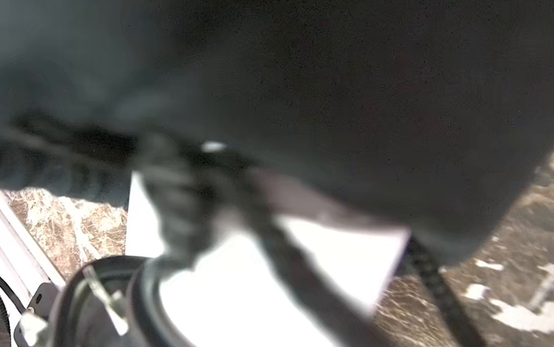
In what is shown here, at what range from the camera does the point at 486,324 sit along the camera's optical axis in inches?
8.48

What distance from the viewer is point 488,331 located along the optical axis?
21.4 cm

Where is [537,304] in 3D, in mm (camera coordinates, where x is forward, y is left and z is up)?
(213, -136, -68)

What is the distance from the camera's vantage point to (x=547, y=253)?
0.722 feet

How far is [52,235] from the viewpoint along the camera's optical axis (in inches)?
13.06

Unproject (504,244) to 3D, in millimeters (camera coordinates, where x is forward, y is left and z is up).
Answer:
(225, -125, -40)

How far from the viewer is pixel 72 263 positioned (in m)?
0.311

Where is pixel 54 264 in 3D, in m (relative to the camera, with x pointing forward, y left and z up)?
(0.320, 0.241, -0.092)

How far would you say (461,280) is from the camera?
225 millimetres

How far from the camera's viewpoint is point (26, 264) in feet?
1.081

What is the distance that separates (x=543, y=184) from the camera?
0.231 m

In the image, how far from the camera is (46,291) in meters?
0.299
